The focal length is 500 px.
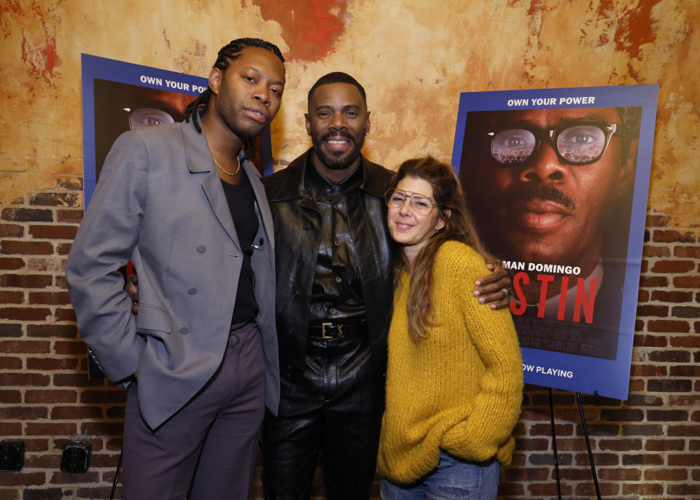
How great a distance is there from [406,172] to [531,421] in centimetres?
210

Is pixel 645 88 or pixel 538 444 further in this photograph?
pixel 538 444

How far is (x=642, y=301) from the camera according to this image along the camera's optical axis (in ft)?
10.1

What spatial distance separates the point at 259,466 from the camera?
121 inches

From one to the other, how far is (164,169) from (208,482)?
1.08 m

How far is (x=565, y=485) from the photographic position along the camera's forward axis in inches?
126

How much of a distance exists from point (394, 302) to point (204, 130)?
0.94m

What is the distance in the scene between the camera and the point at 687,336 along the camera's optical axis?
121 inches

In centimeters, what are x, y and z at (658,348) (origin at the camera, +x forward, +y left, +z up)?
(309, -192, -61)

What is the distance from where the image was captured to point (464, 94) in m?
2.54

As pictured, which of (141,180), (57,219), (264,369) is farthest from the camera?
(57,219)

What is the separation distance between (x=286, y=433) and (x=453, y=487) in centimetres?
69

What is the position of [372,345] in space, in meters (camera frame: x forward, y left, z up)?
(2.02, -0.09, -0.39)

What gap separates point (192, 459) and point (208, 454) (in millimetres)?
95

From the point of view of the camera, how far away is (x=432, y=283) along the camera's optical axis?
67.5 inches

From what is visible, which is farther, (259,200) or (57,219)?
(57,219)

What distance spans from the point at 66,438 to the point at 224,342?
6.34 feet

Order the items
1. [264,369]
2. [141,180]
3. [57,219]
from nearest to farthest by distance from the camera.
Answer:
[141,180]
[264,369]
[57,219]

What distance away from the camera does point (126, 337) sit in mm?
1497

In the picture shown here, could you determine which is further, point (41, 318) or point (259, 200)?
point (41, 318)

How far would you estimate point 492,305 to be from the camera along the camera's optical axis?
1.62 meters

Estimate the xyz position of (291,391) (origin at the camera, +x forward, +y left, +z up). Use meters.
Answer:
(2.00, 0.24, -0.57)

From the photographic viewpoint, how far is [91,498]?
114 inches
